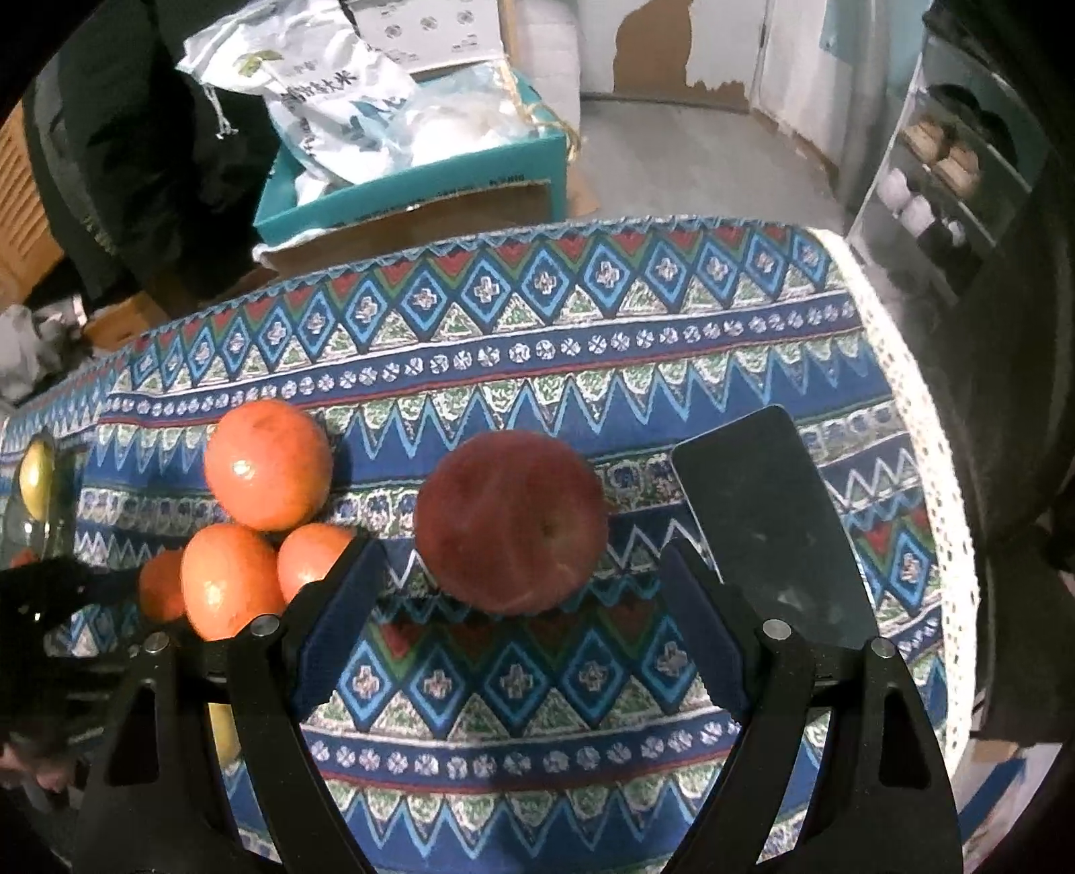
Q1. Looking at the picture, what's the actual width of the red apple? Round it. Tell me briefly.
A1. roughly 7 centimeters

